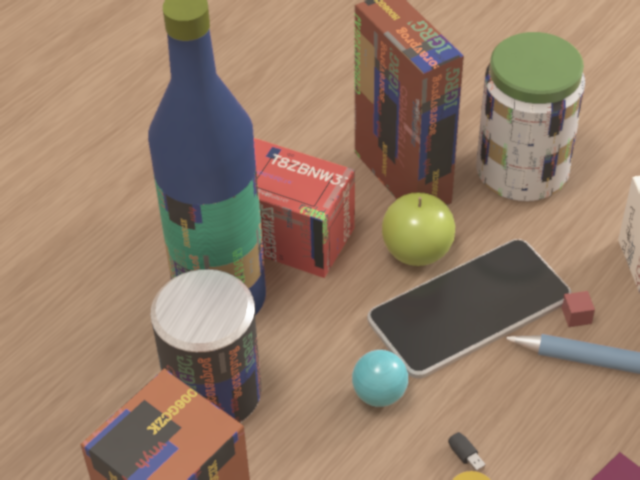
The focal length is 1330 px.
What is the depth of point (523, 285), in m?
1.09
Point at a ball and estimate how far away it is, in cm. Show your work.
Pixel: (379, 378)
Edge pixels: (380, 350), (380, 406)
Span in pixels = 406 - 350 = 56 px
Physical span ~ 4.2 cm
Depth = focal length * physical span / span in pixels = 1330 * 4.2 / 56 = 99.8 cm
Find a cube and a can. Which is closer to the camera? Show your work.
Cube: at (578, 309), depth ~ 105.7 cm
Can: at (210, 338), depth ~ 93.3 cm
Comparison: 93.3 < 105.7
Answer: can
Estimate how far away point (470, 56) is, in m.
1.29
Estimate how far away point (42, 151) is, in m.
1.21
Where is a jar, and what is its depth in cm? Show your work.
Pixel: (529, 115)
Edge pixels: (514, 199), (542, 32)
Span in pixels = sqrt((542 - 514)**2 + (199 - 32)**2) = 169 px
Physical span ~ 14.5 cm
Depth = focal length * physical span / span in pixels = 1330 * 14.5 / 169 = 114.1 cm
